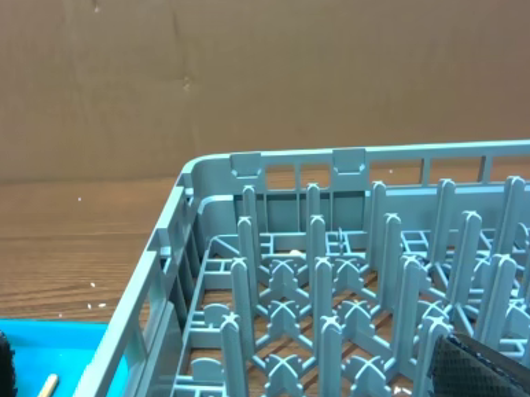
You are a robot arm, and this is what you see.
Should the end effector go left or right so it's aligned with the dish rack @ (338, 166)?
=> right
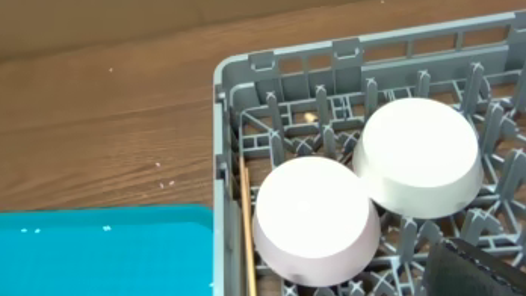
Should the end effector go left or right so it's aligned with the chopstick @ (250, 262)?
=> right
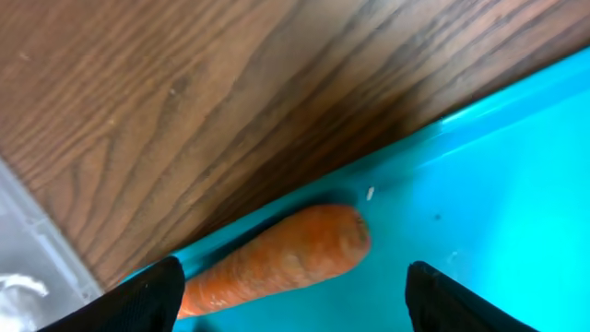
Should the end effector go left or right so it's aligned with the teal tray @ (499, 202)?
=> right
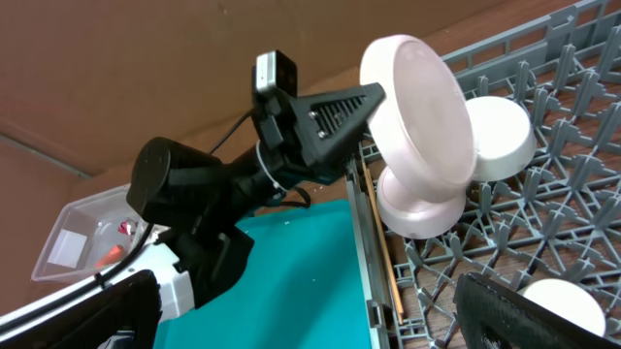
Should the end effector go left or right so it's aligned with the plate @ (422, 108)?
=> right
